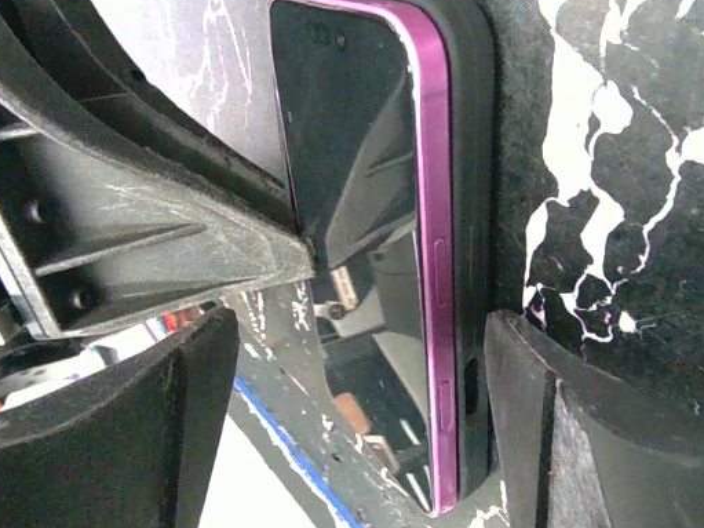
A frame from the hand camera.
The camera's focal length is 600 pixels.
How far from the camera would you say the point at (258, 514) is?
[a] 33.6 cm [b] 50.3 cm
b
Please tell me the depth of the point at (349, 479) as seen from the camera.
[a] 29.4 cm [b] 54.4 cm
a
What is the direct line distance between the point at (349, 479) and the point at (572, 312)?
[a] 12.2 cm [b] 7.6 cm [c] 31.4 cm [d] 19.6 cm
d
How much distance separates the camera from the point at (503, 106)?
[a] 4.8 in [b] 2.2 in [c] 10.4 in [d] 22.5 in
a
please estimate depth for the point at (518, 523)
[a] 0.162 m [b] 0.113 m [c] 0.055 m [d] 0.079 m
b
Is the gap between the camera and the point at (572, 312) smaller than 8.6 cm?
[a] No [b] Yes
a
